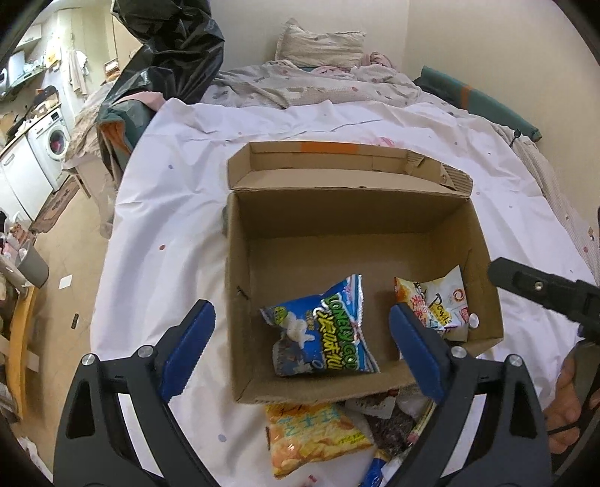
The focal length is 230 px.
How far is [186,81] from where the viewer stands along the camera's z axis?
19.60 inches

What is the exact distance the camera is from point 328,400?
0.461ft

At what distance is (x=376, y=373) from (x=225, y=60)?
1631 mm

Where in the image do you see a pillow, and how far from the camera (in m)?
[323,44], 1.050 m

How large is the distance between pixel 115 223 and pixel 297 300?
0.32 metres

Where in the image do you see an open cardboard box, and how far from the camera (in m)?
[352, 220], 0.273 m

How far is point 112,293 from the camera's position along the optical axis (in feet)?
0.80

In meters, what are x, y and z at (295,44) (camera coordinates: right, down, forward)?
(-0.034, -1.189, 1.023)

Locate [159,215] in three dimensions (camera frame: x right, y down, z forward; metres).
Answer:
(-0.235, -0.042, 0.332)

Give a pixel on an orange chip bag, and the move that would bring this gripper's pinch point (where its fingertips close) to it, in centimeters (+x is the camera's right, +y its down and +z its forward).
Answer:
[314, 438], offset (1.2, 13.2, 1.0)

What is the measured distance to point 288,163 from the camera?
367 mm

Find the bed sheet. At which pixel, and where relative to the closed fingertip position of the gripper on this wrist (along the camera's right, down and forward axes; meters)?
(168,231), offset (-0.217, -0.049, 0.203)

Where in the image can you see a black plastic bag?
[165,48]

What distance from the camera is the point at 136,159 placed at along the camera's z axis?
0.34 metres

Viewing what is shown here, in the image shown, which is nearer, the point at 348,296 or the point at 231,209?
the point at 231,209

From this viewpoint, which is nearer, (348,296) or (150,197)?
(348,296)

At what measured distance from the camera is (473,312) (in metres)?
0.22

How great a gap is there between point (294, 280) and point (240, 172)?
147 mm

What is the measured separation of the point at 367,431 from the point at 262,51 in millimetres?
1714

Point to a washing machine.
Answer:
[48, 143]

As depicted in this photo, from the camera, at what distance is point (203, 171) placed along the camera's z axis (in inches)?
16.96

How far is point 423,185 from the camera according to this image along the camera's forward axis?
0.814 ft

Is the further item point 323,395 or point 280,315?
point 280,315
